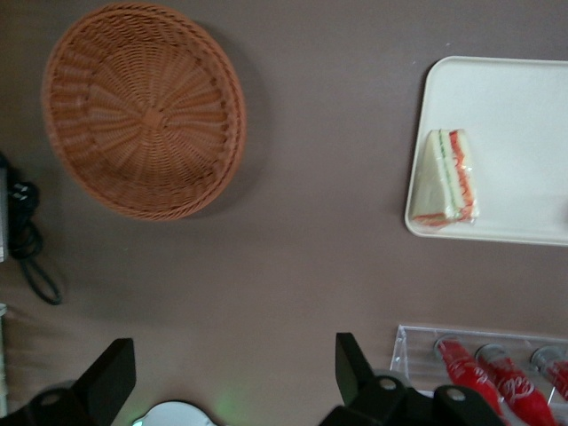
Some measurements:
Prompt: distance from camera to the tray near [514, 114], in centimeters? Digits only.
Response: 49.8

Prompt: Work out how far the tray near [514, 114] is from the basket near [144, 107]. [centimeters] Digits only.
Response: 54.6

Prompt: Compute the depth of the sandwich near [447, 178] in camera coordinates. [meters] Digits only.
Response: 0.465

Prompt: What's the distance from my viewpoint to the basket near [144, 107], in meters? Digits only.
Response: 0.513

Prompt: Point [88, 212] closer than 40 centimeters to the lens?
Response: nope

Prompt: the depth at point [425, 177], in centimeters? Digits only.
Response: 50.9

